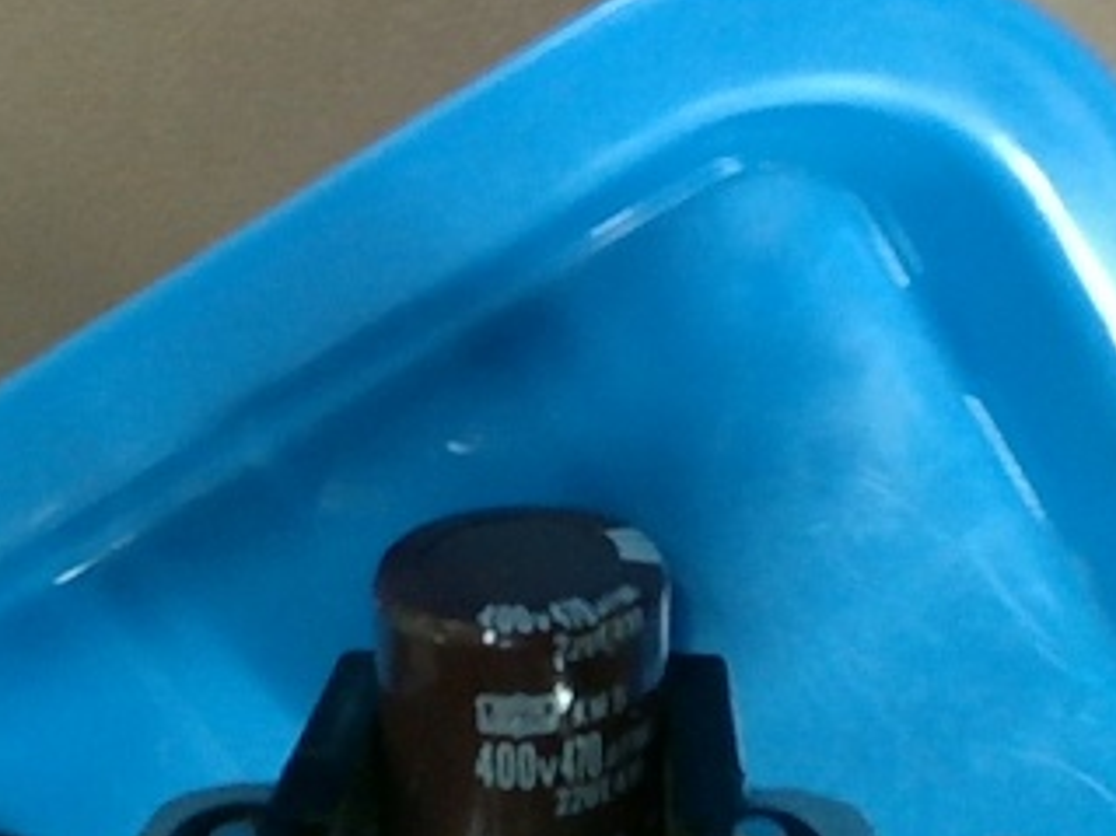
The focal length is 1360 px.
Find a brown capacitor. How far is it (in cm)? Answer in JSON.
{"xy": [526, 764], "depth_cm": 12.7}
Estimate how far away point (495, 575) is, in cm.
13.2
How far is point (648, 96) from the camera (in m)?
0.12
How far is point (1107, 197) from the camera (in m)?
0.12
